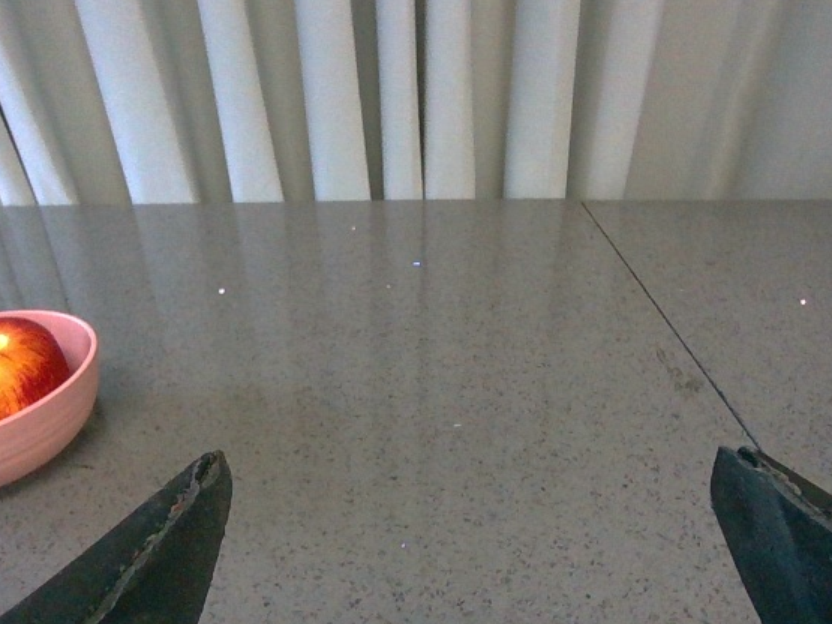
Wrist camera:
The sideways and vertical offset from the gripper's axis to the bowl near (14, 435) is 0.201 m to the left and 0.122 m down.
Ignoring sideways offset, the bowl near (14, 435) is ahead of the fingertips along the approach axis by 0.150 m.
